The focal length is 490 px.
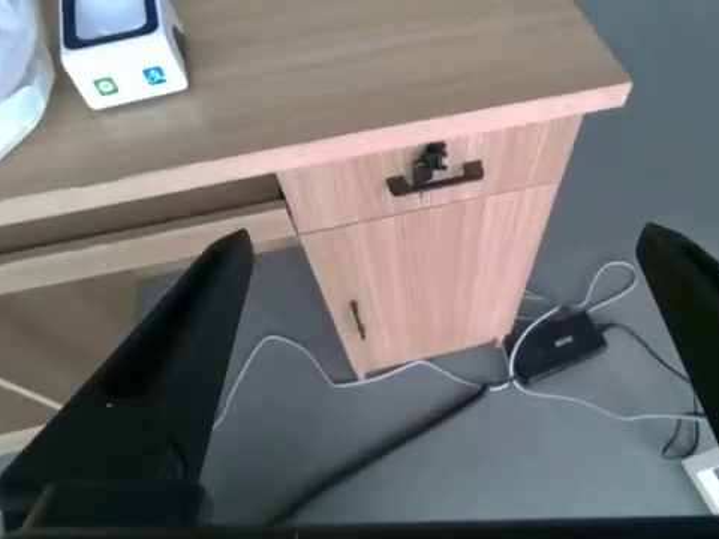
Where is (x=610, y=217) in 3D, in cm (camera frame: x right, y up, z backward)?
(65.3, 13.6, -120.3)

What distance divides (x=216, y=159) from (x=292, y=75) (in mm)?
130

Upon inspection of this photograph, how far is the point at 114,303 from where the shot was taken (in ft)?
3.682

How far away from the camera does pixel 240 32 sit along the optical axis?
1.817 feet

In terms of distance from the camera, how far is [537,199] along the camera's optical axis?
60.3 centimetres

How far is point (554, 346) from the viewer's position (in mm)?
1029

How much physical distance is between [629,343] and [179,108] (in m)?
1.013

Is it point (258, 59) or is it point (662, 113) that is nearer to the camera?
point (258, 59)

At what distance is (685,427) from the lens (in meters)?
0.948

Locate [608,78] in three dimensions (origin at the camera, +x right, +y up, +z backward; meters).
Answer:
(0.252, 0.194, -0.465)

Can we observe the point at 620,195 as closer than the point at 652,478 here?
No

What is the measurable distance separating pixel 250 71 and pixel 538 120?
11.89 inches

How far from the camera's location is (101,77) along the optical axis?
471mm

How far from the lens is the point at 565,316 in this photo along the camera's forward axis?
105.7 centimetres

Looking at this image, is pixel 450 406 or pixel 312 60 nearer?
pixel 312 60

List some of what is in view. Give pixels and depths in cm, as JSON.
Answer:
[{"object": "floor", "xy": [593, 393], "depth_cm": 100.0}, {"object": "drawer handle", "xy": [444, 181], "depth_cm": 53.6}]

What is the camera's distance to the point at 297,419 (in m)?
1.017

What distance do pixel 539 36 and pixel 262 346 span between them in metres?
0.823
